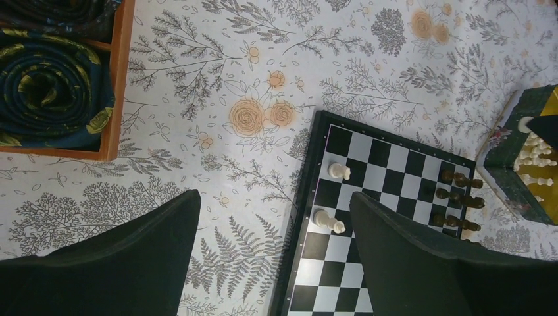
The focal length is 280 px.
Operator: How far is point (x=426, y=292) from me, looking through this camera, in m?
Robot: 0.074 m
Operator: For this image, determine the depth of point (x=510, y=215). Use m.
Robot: 0.500 m
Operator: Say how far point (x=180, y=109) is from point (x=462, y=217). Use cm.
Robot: 42.8 cm
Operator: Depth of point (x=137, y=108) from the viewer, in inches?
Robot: 10.6 in
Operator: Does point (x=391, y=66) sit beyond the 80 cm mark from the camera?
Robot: no
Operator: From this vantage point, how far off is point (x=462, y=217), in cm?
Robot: 42.7 cm
